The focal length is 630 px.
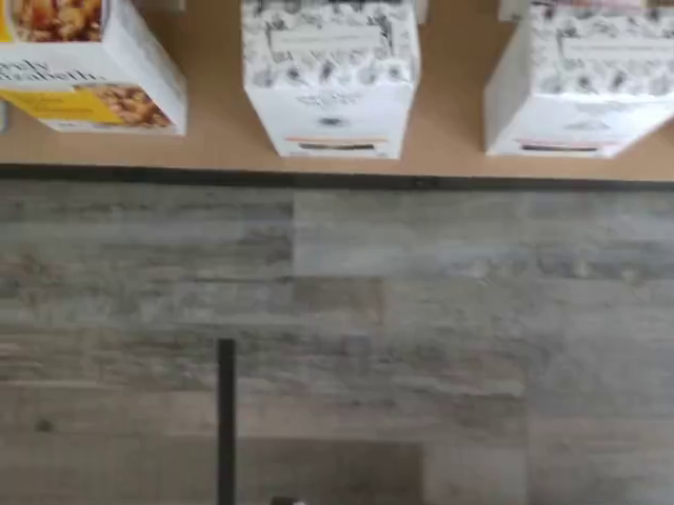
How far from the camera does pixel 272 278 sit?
692mm

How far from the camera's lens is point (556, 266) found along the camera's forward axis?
68.1cm

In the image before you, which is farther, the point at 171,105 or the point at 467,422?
the point at 467,422

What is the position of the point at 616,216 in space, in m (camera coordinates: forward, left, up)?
(0.685, -0.290, 0.051)

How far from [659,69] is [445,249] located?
11.56 inches

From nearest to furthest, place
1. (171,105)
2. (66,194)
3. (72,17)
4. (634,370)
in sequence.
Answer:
(72,17) < (171,105) < (634,370) < (66,194)

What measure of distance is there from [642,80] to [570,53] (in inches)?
2.11

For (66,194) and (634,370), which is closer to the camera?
(634,370)

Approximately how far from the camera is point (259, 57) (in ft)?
1.477

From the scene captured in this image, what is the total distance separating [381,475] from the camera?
2.184 ft

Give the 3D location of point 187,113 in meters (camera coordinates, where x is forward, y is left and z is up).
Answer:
(0.637, 0.158, 0.151)

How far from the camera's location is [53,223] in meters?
0.707

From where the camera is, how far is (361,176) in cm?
67.8

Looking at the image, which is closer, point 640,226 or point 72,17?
point 72,17

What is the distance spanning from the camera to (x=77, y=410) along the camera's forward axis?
27.04 inches

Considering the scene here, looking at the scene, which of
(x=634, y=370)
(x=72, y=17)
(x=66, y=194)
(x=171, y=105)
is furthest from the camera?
(x=66, y=194)

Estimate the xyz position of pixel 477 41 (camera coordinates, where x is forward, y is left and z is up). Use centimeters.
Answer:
(63.7, -13.1, 22.2)

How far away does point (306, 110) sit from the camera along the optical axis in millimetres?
495

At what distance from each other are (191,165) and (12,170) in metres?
0.213

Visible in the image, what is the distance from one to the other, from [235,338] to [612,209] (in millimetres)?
428

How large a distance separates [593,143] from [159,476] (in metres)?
0.543

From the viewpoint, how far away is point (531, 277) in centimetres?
68.1

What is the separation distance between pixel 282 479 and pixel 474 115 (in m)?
0.422
